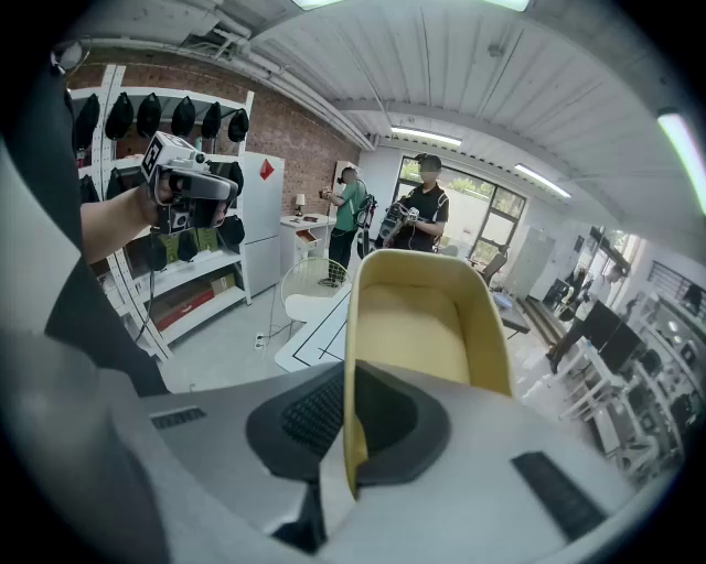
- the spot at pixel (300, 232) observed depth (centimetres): 233.0
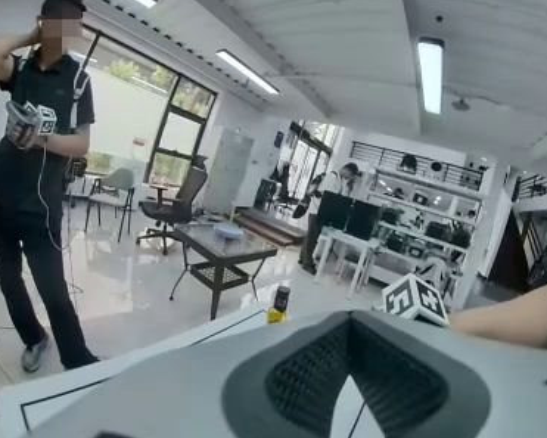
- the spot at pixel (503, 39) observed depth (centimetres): 79.5
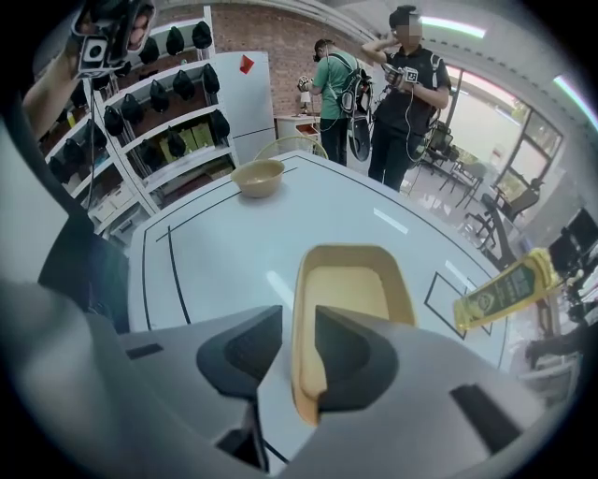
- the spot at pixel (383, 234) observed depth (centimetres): 22.3
